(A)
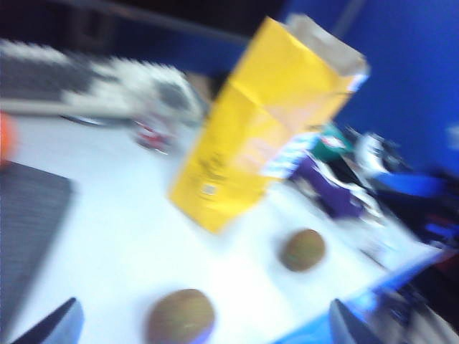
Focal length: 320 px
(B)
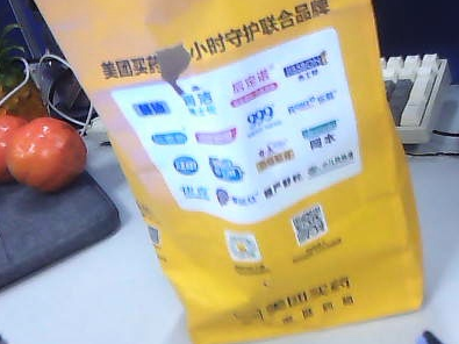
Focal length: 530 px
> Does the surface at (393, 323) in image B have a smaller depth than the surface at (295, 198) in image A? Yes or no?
yes
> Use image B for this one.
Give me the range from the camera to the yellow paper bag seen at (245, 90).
about 9.6 in
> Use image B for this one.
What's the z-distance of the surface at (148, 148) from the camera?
about 11.0 in
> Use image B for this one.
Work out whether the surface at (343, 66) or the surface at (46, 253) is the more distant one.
the surface at (46, 253)
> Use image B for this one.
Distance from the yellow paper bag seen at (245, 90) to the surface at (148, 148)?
about 2.6 in
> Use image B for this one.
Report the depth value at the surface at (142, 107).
about 10.2 in
